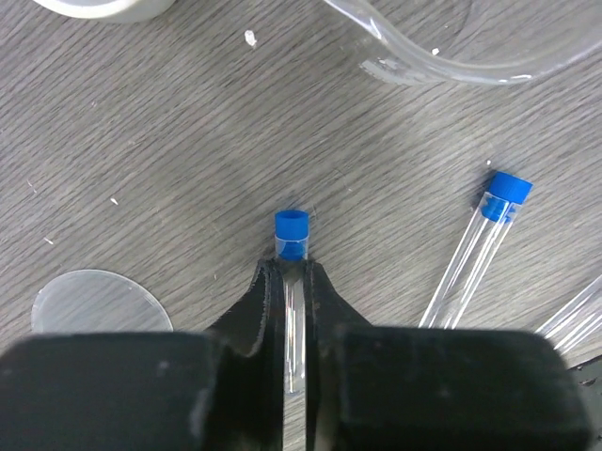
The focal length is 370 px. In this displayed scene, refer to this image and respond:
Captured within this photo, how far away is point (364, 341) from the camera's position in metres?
0.034

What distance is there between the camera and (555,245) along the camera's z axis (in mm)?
147

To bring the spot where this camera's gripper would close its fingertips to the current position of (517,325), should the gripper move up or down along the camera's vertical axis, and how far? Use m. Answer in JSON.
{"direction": "down", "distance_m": 0.025}

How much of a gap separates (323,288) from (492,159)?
82mm

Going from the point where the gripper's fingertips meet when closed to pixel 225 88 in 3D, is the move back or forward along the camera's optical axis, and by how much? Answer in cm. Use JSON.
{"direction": "back", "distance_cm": 1.9}

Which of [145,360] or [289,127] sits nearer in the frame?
[145,360]

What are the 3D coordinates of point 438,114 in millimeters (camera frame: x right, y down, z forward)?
(49, -41, 132)

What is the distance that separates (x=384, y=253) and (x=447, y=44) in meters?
0.079

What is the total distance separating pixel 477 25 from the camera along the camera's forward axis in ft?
0.402

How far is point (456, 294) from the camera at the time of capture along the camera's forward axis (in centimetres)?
15.4

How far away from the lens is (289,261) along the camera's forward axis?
0.455 ft

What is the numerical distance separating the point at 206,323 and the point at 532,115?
153 millimetres

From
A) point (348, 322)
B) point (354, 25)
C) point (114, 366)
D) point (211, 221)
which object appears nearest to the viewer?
point (114, 366)

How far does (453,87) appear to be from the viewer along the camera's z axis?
0.129m

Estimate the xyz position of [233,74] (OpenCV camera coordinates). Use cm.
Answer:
(-2.4, -5.4, 12.9)

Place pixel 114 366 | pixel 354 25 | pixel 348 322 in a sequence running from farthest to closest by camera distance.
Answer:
pixel 354 25 > pixel 348 322 > pixel 114 366

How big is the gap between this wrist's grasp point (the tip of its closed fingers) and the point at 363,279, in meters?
0.029

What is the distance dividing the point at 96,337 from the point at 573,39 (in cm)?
16.0

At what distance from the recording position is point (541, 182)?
139 mm

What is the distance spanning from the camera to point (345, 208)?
0.472 feet

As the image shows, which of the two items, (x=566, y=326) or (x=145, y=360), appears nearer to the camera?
(x=145, y=360)

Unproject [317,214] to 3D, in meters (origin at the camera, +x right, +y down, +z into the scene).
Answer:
(0.006, -0.005, 0.145)

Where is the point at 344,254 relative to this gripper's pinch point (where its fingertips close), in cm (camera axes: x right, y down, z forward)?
(2.1, -0.7, 0.1)

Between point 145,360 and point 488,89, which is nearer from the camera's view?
point 145,360

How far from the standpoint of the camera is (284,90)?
0.130 meters

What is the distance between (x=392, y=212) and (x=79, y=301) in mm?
138

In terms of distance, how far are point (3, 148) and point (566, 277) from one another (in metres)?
0.229
